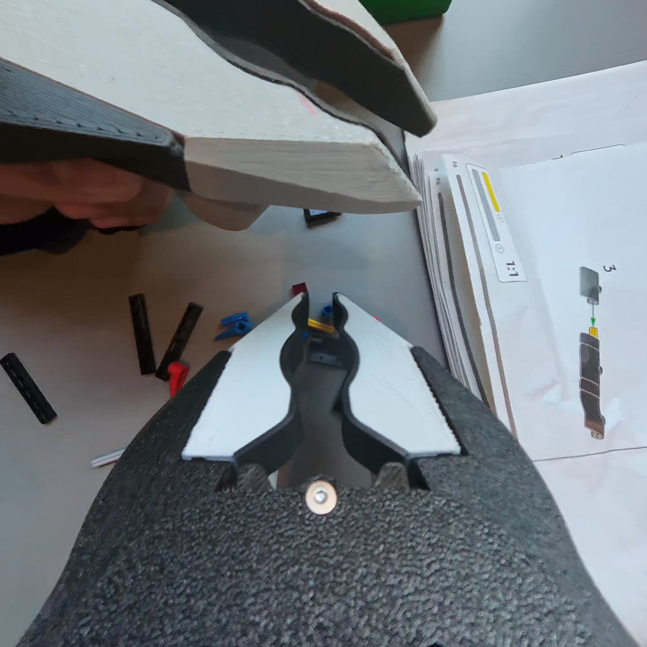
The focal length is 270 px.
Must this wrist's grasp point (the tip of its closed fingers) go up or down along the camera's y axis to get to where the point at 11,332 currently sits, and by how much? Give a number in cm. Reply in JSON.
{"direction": "down", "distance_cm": 1.9}

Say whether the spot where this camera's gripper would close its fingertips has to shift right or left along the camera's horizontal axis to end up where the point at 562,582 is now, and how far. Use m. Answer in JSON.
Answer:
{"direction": "right", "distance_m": 0.040}

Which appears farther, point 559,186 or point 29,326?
point 29,326

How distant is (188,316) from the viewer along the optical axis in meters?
0.160

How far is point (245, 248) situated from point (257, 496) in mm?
141

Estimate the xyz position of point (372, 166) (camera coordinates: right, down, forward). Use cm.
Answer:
(1.2, -4.0, 6.8)

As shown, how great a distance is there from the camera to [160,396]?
0.161 metres

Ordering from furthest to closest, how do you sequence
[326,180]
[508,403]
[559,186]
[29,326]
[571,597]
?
[29,326]
[559,186]
[508,403]
[326,180]
[571,597]

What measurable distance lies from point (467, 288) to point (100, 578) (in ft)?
0.506

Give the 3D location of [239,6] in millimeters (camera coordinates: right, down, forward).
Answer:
(-21, -79, 68)

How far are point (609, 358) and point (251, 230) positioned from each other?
0.189 m

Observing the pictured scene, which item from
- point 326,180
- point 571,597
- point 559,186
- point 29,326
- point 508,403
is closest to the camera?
point 571,597

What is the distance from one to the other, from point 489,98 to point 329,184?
0.533 ft

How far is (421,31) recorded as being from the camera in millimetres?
164

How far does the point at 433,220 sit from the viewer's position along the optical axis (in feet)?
0.472

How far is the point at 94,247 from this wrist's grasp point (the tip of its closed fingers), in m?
0.146

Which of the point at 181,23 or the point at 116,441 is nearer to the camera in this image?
the point at 181,23

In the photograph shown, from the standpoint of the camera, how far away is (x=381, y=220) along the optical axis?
0.160 metres

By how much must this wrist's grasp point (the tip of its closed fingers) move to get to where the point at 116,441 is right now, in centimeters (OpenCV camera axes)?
(-12.3, 8.4, 0.8)

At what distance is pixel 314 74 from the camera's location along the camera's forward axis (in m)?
0.079

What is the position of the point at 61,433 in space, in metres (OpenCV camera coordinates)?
(-0.157, 0.066, 0.163)

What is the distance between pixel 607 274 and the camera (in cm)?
12.9

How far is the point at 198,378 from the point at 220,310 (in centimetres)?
8.6

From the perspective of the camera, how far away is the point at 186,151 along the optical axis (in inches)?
2.07

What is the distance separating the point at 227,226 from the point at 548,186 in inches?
6.49

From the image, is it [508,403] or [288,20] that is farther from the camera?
[508,403]

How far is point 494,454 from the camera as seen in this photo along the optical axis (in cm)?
6.3
